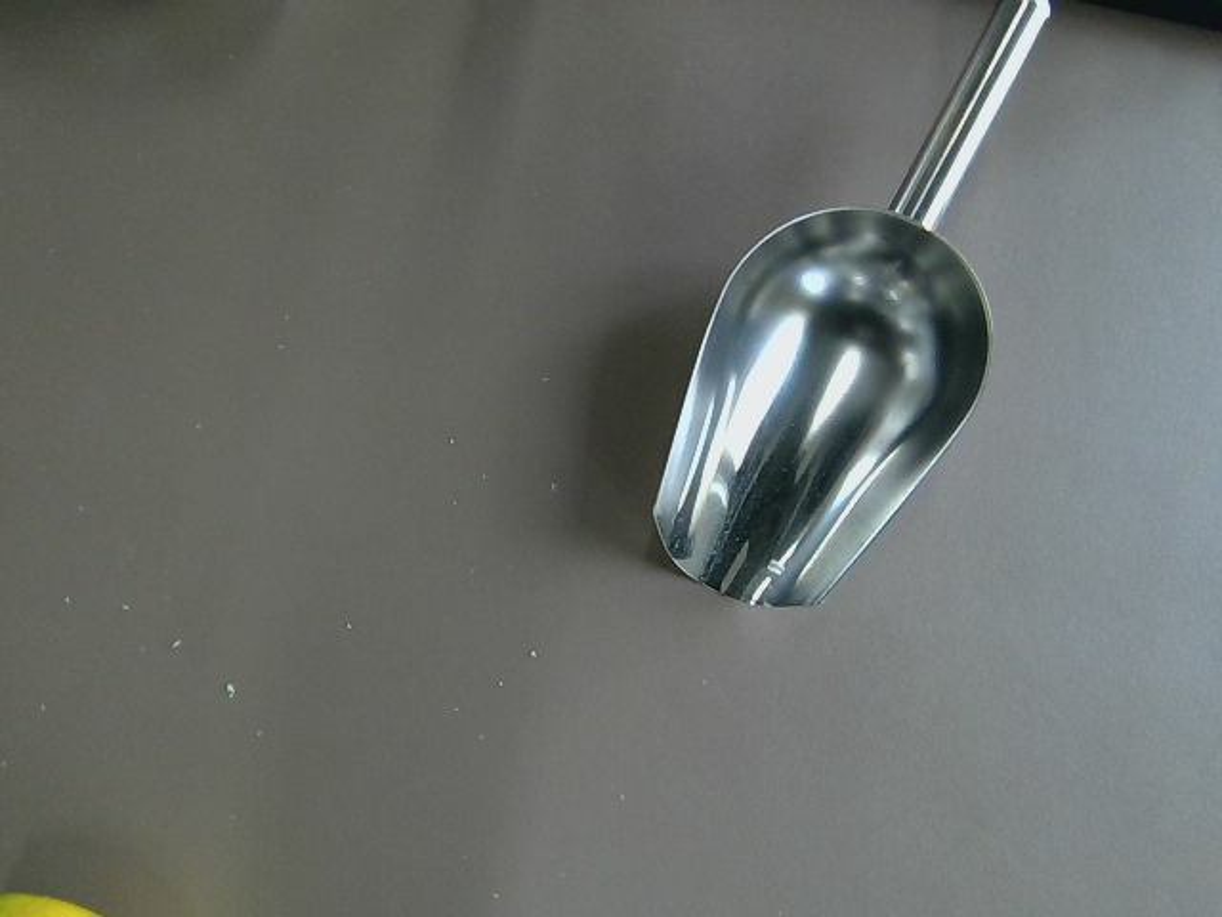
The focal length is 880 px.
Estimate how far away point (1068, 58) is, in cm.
36.7
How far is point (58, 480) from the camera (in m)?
0.338
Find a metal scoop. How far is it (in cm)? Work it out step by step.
Location: (842, 358)
Edge pixels: (751, 252), (988, 331)
Span in pixels = sqrt((988 - 751)**2 + (331 - 252)**2) = 250 px
Actual span ~ 8.6 cm
Depth = focal length * actual span / span in pixels = 880 * 8.6 / 250 = 30.3 cm
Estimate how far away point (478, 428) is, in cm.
34.3
